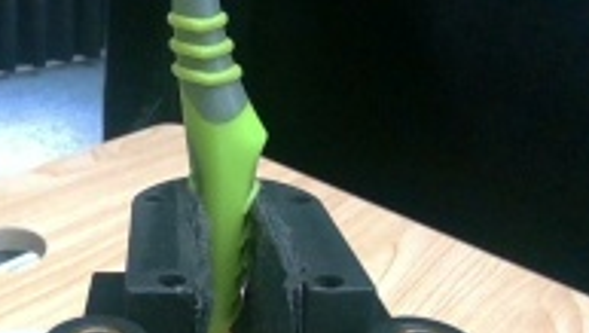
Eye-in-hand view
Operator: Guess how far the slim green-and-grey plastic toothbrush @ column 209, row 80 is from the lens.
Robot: 9.3 cm
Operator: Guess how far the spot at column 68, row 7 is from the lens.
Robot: 240.1 cm
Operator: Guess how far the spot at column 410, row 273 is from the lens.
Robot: 45.3 cm
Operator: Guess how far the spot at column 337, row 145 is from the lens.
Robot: 147.4 cm
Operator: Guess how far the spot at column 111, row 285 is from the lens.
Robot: 8.5 cm
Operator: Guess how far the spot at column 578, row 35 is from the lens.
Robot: 119.8 cm
